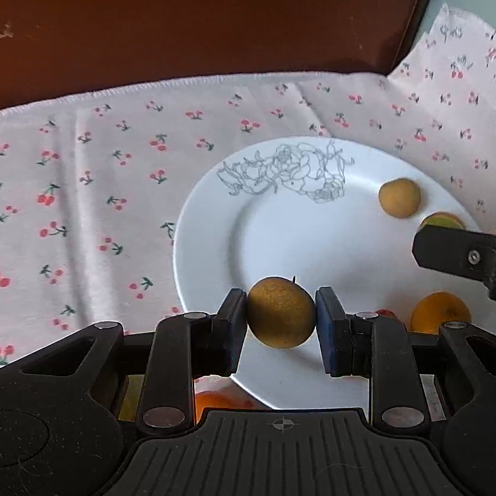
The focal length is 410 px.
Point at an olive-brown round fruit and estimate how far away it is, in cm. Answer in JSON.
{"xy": [282, 314], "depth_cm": 13.4}
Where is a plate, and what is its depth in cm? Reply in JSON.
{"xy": [288, 208], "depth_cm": 25.8}
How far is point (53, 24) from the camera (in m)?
0.241
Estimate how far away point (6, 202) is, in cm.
21.7
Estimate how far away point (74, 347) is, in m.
0.084
